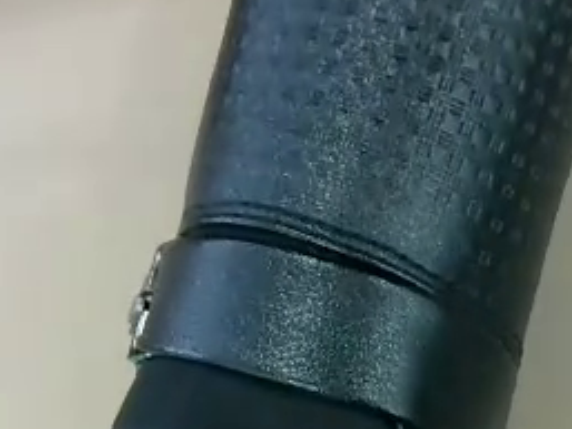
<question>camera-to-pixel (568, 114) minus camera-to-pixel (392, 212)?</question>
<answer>2.7 centimetres</answer>
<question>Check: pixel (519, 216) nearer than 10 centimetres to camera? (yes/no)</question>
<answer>no</answer>
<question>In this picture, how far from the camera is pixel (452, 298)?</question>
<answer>12.3 centimetres</answer>
